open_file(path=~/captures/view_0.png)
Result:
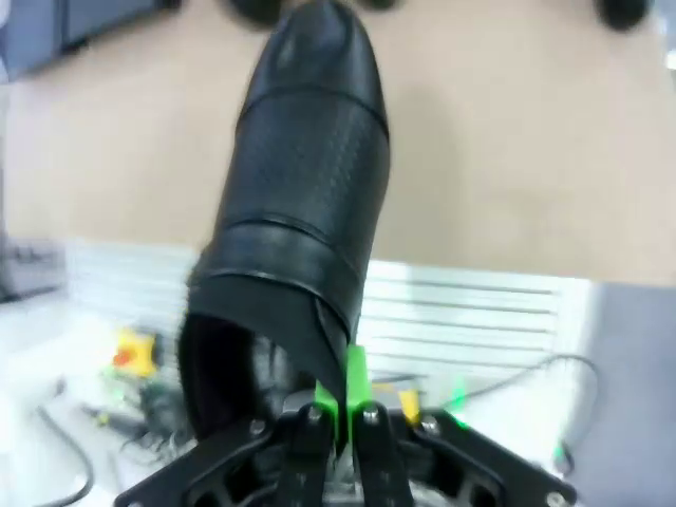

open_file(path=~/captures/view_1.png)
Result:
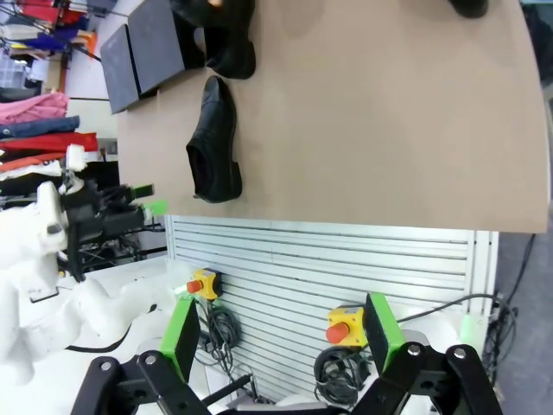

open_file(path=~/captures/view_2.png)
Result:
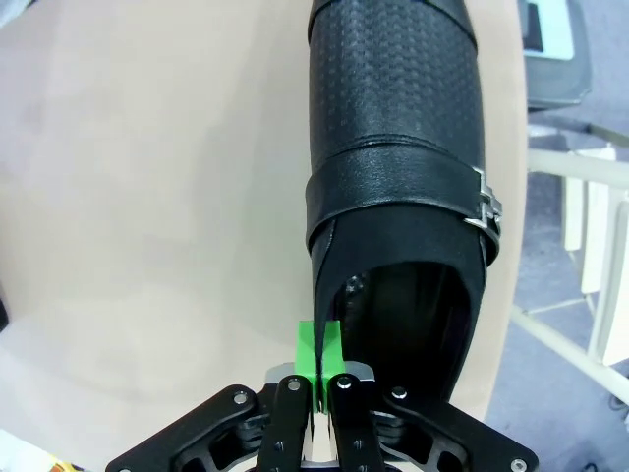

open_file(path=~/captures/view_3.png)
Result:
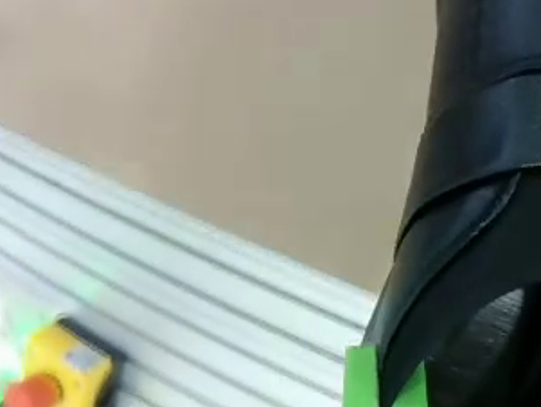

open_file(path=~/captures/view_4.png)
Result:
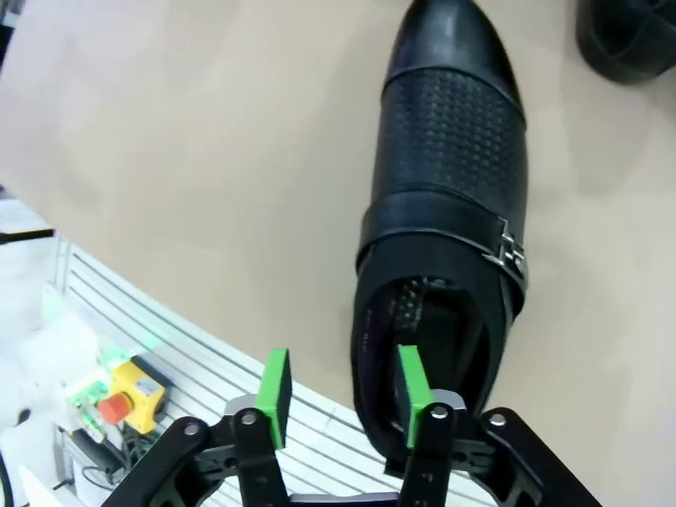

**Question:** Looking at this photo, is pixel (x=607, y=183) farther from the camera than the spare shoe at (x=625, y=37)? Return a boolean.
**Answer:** true

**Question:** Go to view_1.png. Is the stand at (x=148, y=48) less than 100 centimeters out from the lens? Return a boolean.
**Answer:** true

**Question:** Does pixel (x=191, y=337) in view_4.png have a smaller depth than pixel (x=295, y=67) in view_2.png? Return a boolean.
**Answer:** false

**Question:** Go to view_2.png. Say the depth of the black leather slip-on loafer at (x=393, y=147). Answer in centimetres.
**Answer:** 11.1 centimeters

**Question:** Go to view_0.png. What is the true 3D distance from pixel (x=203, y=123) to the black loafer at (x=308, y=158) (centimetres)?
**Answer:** 37.9 centimeters

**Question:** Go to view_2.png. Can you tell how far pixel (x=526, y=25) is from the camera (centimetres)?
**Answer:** 46.7 centimeters

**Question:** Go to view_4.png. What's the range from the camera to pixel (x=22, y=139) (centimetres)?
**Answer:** 33.6 centimeters

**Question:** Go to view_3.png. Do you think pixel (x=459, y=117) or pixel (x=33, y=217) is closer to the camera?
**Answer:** pixel (x=459, y=117)

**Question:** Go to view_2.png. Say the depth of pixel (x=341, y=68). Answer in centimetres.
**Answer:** 11.8 centimeters

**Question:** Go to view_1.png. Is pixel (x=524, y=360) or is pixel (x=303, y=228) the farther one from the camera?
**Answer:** pixel (x=524, y=360)

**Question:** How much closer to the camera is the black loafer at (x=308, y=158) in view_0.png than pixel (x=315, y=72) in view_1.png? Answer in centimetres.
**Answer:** 36.2 centimeters

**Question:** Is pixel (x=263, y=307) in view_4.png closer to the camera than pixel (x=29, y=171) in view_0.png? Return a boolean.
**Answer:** true

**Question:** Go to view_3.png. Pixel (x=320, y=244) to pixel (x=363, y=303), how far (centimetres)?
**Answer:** 15.8 centimeters

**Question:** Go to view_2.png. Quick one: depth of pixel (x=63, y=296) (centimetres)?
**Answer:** 26.4 centimeters

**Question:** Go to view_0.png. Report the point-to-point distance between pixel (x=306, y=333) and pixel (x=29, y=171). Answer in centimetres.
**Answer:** 76.9 centimeters

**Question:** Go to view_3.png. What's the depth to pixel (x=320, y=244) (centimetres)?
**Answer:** 31.7 centimeters

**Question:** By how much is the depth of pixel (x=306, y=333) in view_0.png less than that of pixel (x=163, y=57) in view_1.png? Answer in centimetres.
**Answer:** 54.5 centimeters

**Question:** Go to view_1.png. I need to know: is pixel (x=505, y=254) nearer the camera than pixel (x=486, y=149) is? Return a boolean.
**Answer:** false

